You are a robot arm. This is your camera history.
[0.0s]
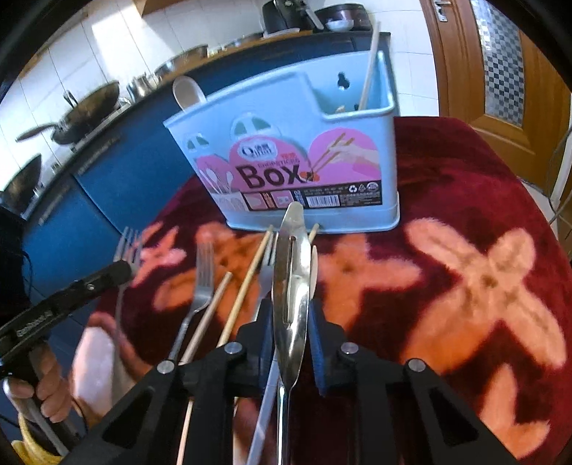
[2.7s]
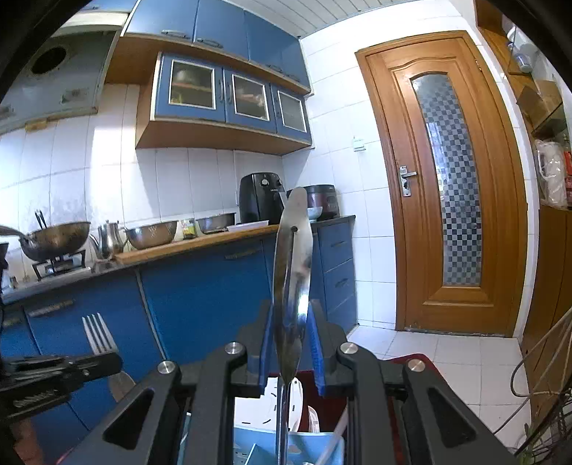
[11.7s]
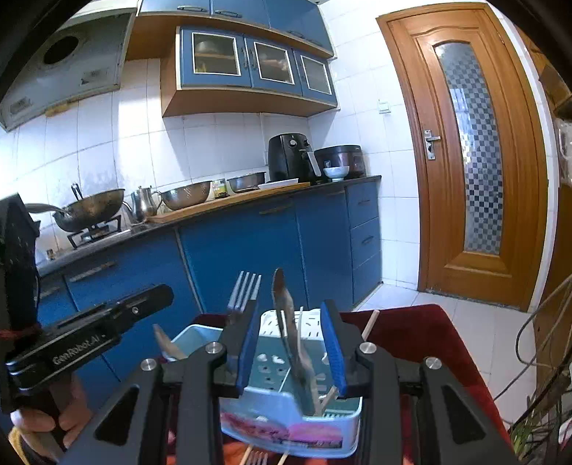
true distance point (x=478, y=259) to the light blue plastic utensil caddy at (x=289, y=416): 144.2 cm
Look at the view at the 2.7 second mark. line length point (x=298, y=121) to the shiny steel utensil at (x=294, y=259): 151.7 cm
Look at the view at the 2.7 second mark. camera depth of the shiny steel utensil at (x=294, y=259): 12.6 cm
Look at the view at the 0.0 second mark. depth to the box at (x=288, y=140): 14.7 cm
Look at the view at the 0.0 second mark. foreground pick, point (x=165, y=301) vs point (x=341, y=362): point (x=341, y=362)
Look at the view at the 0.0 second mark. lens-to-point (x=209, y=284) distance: 19.4 cm
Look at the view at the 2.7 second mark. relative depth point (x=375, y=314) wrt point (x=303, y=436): 130.6 cm
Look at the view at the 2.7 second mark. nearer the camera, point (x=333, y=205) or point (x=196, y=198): point (x=196, y=198)
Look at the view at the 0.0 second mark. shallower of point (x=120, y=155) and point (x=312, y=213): point (x=312, y=213)
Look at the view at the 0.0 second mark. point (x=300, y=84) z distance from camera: 11.4 cm
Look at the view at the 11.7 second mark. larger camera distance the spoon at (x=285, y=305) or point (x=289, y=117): point (x=289, y=117)
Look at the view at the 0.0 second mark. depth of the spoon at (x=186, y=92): 18.6 cm
